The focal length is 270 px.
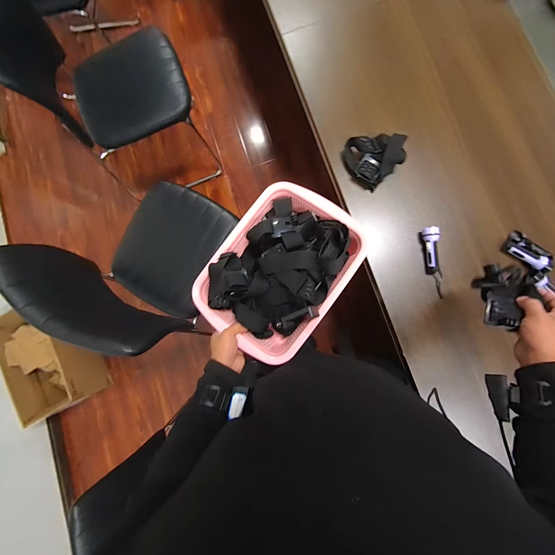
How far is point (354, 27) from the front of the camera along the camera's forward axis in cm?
71.6

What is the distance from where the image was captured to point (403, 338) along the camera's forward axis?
617 mm

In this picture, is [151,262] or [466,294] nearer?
[466,294]

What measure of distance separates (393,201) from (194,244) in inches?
26.20

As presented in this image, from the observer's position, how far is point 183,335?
4.380 feet

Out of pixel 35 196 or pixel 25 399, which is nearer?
pixel 25 399

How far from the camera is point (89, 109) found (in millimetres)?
1026

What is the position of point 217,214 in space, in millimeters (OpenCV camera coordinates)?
(-214, -223, 945)

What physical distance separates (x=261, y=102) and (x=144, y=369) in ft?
5.056

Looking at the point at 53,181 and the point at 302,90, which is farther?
the point at 53,181

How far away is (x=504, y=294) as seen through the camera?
0.487 m

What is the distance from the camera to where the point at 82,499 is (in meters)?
0.560

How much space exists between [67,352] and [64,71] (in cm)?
146.0

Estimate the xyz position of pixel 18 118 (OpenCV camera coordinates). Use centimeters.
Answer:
(-140.7, -86.1, 144.4)

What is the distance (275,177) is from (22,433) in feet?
5.902

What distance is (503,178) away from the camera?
0.648 metres

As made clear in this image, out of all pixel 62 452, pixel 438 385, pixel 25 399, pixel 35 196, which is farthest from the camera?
pixel 35 196

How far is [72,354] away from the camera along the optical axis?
1199 mm

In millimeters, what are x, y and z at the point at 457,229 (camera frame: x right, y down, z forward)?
(419, -111, 621)

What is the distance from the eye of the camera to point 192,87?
1.417 m

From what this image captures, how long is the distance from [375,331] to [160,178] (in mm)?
1266

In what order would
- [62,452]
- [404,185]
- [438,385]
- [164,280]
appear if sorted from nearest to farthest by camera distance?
[438,385] < [404,185] < [164,280] < [62,452]

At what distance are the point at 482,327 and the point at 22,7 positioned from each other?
5.327 ft
